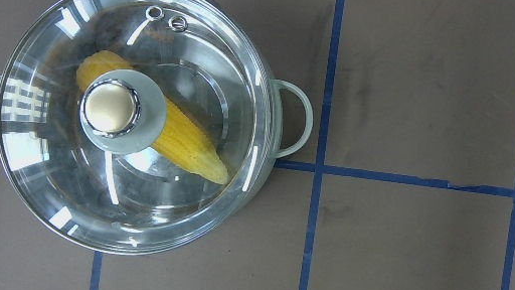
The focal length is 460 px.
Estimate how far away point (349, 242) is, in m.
0.550
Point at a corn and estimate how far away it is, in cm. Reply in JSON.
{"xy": [183, 143], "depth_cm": 45.4}
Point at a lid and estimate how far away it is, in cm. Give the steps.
Pixel: (134, 78)
Edges: (22, 195), (245, 36)
Size in pixels = √((245 − 22)² + (195 − 36)²) = 274 px
True size ≈ 24.1 cm
Depth = focal length × true size ÷ size in pixels = 460 × 24.1 ÷ 274 = 40.5 cm
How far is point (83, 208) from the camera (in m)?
0.435
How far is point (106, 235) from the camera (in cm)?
41.8
